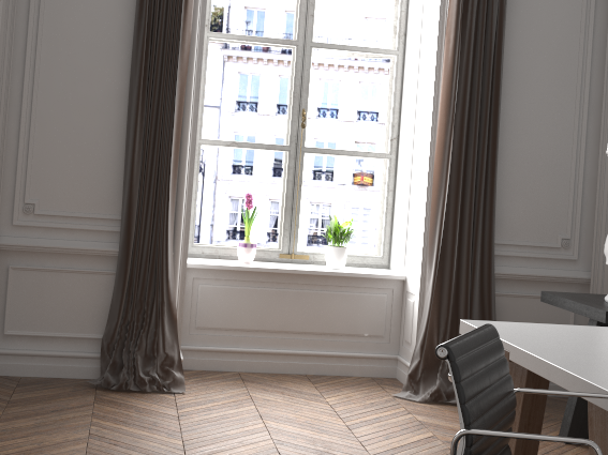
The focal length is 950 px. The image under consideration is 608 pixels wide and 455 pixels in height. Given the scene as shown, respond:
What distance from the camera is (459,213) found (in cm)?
598

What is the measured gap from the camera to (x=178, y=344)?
570 centimetres

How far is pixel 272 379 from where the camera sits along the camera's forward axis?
610 centimetres

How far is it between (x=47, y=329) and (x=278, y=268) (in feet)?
4.92

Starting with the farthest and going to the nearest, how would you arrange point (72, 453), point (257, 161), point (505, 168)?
1. point (257, 161)
2. point (505, 168)
3. point (72, 453)

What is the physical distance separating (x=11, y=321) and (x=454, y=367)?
3.91 m

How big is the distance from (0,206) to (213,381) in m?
1.67

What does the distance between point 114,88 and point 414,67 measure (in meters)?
2.05

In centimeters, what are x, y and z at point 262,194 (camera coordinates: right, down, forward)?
(-42, -33, 944)

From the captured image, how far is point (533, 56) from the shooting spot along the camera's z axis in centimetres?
611

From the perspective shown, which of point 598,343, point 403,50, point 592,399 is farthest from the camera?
point 403,50

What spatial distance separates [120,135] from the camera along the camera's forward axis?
5.68m

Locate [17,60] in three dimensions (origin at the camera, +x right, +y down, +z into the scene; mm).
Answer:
(-1700, -992, 5536)

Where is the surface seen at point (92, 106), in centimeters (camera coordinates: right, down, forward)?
(-127, -73, 563)

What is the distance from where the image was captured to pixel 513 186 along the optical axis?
6141 millimetres

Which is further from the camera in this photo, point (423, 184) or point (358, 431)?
point (423, 184)

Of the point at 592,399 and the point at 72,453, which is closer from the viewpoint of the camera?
the point at 592,399

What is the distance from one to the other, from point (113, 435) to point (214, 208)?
4.89m

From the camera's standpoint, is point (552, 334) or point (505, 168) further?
point (505, 168)

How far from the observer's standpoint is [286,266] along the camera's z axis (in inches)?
252

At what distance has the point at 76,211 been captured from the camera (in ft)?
18.6

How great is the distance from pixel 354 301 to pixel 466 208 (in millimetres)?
1005

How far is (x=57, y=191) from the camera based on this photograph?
5.63m
